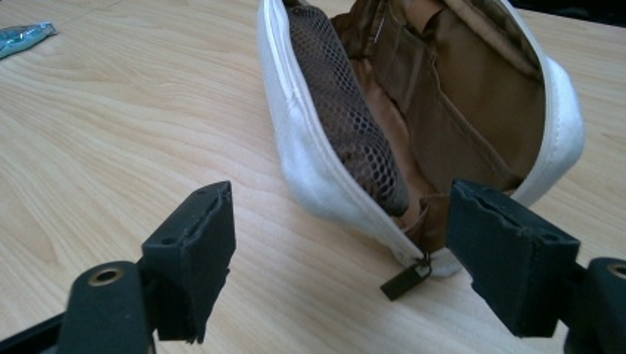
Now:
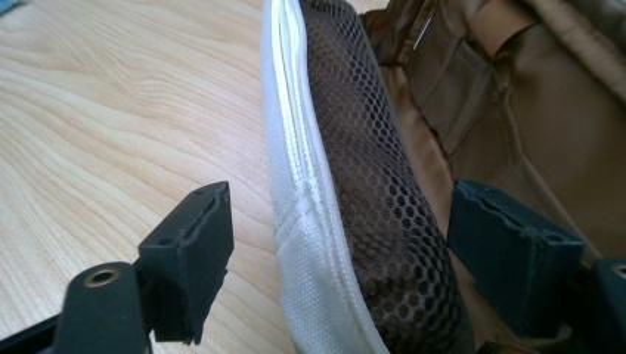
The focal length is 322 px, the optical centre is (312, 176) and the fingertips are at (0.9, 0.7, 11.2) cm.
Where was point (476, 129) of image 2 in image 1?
[419, 90]
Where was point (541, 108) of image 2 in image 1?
[452, 62]
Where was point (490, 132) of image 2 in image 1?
[426, 87]
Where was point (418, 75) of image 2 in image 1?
[379, 62]
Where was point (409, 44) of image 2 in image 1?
[371, 40]
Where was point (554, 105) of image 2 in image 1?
[459, 58]
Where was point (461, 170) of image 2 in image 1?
[412, 122]
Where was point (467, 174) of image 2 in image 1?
[416, 123]
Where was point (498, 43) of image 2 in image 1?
[423, 24]
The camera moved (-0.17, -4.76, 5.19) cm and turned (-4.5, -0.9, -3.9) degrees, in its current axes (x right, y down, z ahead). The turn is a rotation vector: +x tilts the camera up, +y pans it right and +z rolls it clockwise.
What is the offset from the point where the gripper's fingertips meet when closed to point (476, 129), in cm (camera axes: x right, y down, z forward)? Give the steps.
In image 1: (419, 90)
Lens distortion: small
Corrected for the turn = (419, 90) rotated by (4.5, 0.9, 3.9) degrees = (434, 70)
Parallax in y = 70 − 129 = -59 px
Pixels from centre = 70 − 176 = -106 px
Depth = (focal length × move down − pixels from centre × move ahead) ÷ parallax = (322 × (-4.76) − (-106) × 5.19) ÷ (-59) = (-1532.72 − (-550.14)) ÷ (-59) = -982.58 ÷ (-59) = 16.7 cm
Right of the camera = (x − centre x) × depth ÷ focal length = (476 − 312) × 16.7 ÷ 322 = 8.5 cm
Down from the camera = (y − centre y) × depth ÷ focal length = (129 − 176) × 16.7 ÷ 322 = -2.4 cm
From the fingertips = (right, down, depth) − fingertips = (8.5, -2.4, 16.7) − (0.9, 0.7, 11.2) = (7.6, -3.1, 5.5) cm
Would the fingertips close on that exact spot? no
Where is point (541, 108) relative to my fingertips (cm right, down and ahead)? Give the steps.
In image 1: (452, 62)
Lens distortion: small
Corrected for the turn = (452, 62) rotated by (4.5, 0.9, 3.9) degrees = (471, 42)
Parallax in x = 471 − 541 = -70 px
Pixels from centre = 471 − 312 = 159 px
Depth = (focal length × move right − pixels from centre × move ahead) ÷ parallax = (322 × (-0.17) − 159 × 5.19) ÷ (-70) = (-54.74 − 825.21) ÷ (-70) = -879.95 ÷ (-70) = 12.6 cm
Right of the camera = (x − centre x) × depth ÷ focal length = (541 − 312) × 12.6 ÷ 322 = 9.0 cm
Down from the camera = (y − centre y) × depth ÷ focal length = (108 − 176) × 12.6 ÷ 322 = -2.7 cm
From the fingertips = (right, down, depth) − fingertips = (9.0, -2.7, 12.6) − (0.9, 0.7, 11.2) = (8.1, -3.4, 1.4) cm
Would the fingertips close on that exact spot? no
